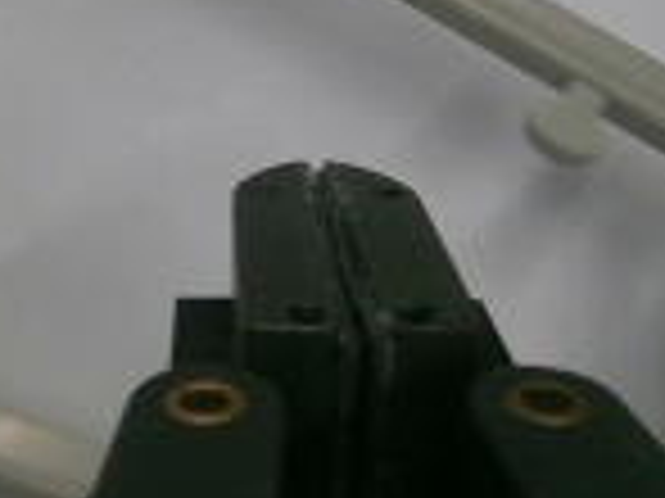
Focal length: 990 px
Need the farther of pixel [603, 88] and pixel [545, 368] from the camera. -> Pixel [603, 88]
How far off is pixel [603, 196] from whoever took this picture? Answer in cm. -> Approx. 14.7 cm
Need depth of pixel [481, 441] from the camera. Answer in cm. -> Approx. 7.1 cm
